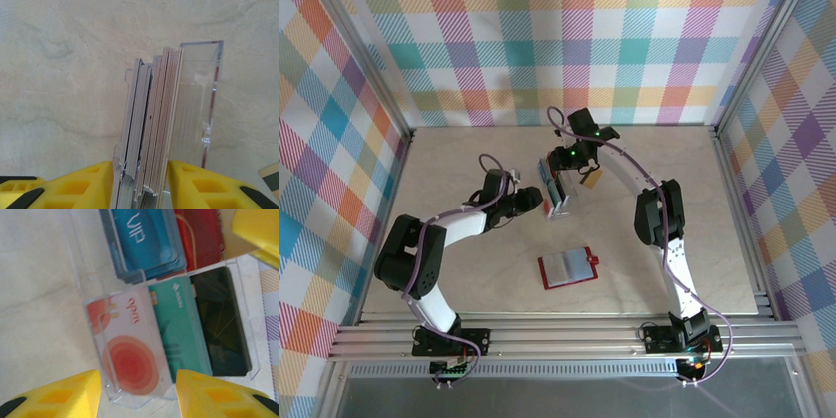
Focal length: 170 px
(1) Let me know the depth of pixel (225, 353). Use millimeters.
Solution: about 137 mm
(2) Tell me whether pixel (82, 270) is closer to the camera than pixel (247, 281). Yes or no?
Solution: yes
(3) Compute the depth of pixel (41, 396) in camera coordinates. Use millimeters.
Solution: about 64 mm
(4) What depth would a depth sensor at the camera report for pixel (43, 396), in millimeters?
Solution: about 65 mm
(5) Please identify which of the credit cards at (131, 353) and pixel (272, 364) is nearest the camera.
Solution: the credit cards at (131, 353)
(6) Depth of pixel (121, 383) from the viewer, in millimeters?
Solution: about 152 mm
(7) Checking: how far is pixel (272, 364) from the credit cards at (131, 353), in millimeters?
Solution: about 696 mm
